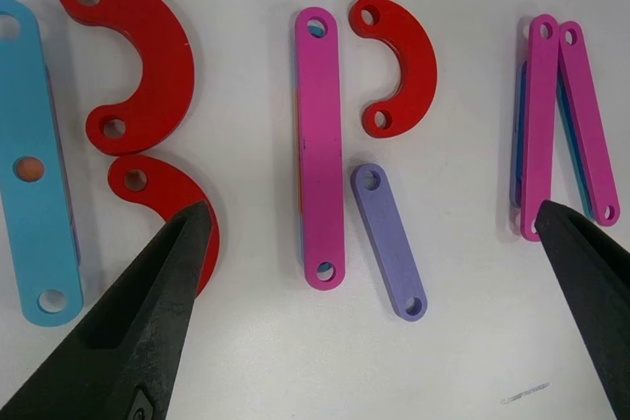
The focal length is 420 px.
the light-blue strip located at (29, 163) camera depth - 16 cm
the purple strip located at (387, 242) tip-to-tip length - 9 cm
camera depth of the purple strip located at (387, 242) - 22 cm
